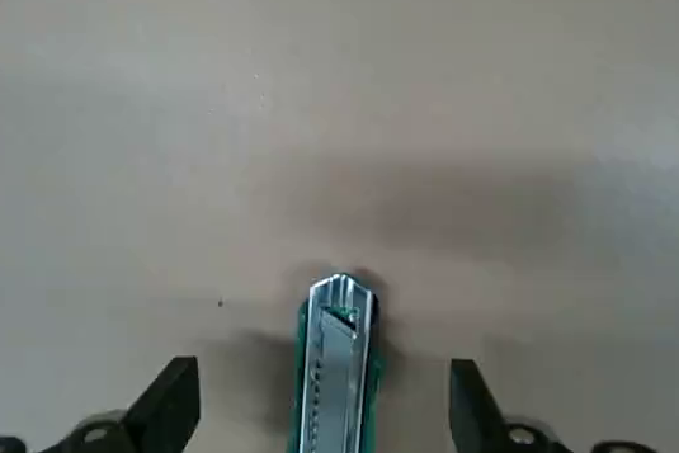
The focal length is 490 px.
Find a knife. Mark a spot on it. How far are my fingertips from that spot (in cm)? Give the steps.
Where the fingertips would meet: at (326, 372), depth ≈ 15.6 cm
Knife: at (340, 390), depth ≈ 16.5 cm
Forward = object depth - fingertip depth = 16.5 - 15.6 = 0.9 cm
Right of the fingertips ≈ 0.4 cm
Down from the fingertips ≈ 0.9 cm
Total distance = sqrt(forward^2 + right^2 + down^2) = sqrt(0.9^2 + 0.4^2 + 0.9^2) = 1.3 cm
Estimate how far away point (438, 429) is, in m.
0.179
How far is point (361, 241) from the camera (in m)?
0.173
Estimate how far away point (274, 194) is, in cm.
17.4
